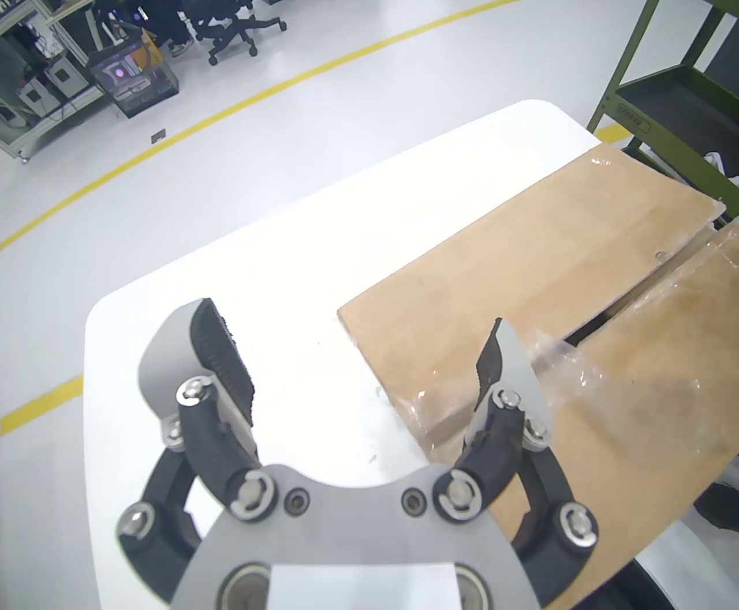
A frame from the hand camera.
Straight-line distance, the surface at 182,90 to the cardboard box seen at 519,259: 282.1 centimeters.
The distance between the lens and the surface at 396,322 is 22.3 centimeters.
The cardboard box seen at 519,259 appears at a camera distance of 22.3 centimeters.
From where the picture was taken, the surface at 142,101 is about 193.9 centimeters away.
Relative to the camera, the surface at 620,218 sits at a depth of 21.6 centimeters.
